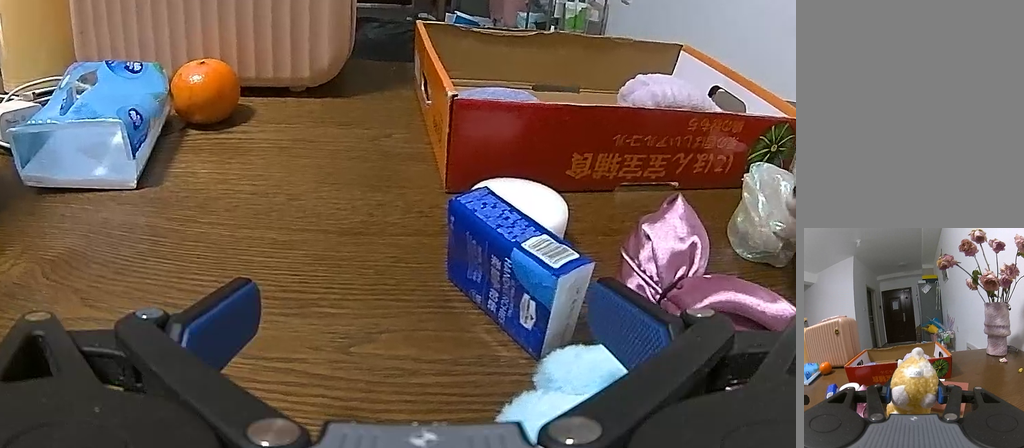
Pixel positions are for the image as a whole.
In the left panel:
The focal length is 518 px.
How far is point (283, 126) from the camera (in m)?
0.437
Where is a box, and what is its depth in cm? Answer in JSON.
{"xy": [595, 157], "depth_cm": 35.5}
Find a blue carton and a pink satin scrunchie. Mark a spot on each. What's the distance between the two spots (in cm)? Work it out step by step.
Blue carton: pixel (512, 275), depth ~ 22.1 cm
Pink satin scrunchie: pixel (677, 262), depth ~ 22.7 cm
Offset in the image plane ~ 8.5 cm
Depth offset = 22.7 - 22.1 = 0.6 cm
Distance = sqrt(offset in the image plane**2 + depth offset**2) = sqrt(8.5**2 + 0.6**2) = 8.5 cm
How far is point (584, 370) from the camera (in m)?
0.182
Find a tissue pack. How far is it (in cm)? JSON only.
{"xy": [91, 126], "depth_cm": 29.9}
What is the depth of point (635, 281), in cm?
24.3
